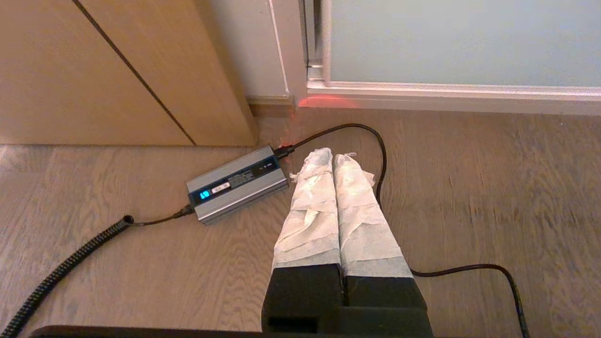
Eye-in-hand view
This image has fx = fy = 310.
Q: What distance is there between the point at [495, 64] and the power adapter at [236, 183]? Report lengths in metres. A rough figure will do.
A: 0.66 m
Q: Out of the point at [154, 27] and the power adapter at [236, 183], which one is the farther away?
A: the power adapter at [236, 183]
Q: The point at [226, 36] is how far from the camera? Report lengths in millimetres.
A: 641 mm
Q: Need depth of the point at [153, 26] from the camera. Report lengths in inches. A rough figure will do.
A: 18 in
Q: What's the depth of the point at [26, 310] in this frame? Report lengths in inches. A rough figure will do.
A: 27 in
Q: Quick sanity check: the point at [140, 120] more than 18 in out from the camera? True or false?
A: true
